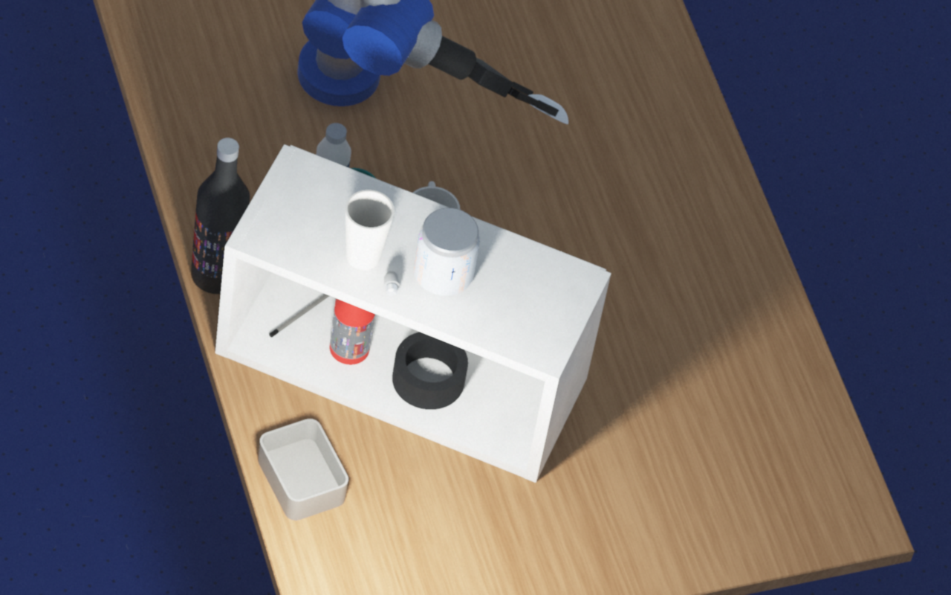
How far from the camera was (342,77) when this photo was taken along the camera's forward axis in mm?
5762

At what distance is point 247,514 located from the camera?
6.34m

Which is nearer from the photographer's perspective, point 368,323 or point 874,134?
point 368,323

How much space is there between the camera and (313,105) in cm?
577.5

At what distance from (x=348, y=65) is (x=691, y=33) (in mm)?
571

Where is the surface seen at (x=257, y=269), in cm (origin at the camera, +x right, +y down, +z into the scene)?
(-31.4, -4.0, 545.6)

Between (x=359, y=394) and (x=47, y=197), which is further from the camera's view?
(x=47, y=197)

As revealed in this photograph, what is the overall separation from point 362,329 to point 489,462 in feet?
0.86

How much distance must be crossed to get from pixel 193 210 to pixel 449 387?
51.2cm

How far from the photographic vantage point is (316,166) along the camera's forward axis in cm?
537.6

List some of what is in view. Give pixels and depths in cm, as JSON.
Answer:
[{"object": "tray", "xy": [302, 469], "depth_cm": 537.8}, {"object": "plug", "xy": [391, 282], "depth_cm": 524.9}]

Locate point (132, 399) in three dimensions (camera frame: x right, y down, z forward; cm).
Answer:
(-58.5, 17.3, 645.4)

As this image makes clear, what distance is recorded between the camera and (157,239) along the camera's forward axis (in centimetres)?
665.9

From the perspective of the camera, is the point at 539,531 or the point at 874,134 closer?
the point at 539,531

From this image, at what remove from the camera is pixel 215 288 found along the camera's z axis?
18.157 ft

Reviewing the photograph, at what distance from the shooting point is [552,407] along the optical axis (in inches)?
207.04

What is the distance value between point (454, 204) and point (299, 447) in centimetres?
44.4

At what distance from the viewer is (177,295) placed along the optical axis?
6592mm
